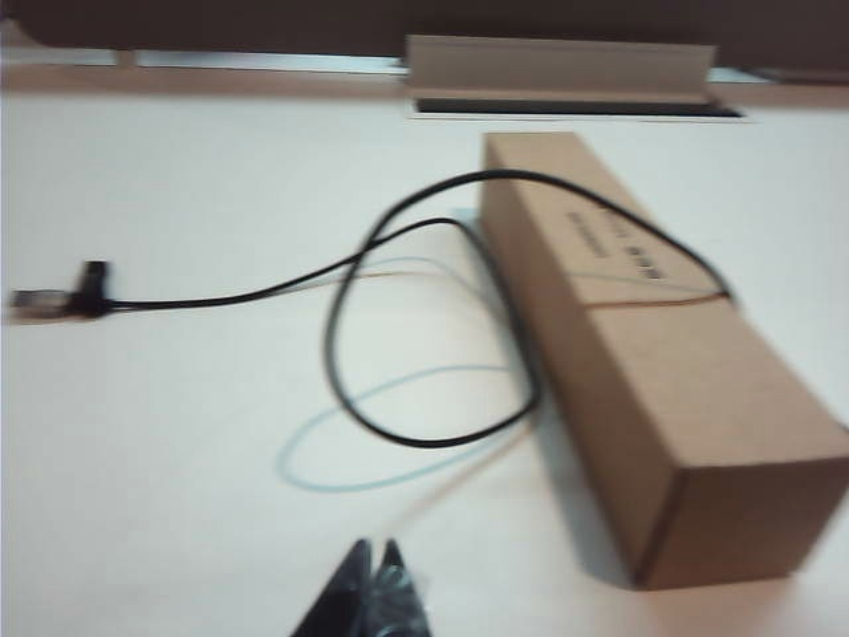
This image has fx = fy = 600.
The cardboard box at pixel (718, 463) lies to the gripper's right.
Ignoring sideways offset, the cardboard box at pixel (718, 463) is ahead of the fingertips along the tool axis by 7.8 cm.
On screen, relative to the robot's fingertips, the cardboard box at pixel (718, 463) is higher.
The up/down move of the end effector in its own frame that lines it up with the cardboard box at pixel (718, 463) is 5.0 cm down.
